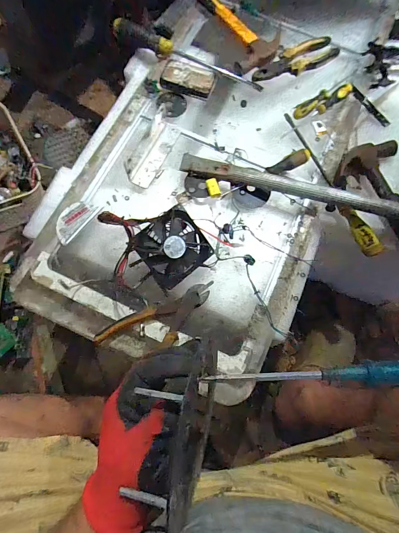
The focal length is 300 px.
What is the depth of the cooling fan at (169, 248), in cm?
44.4
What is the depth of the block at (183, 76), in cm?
55.5
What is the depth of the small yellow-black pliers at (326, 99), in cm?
55.2
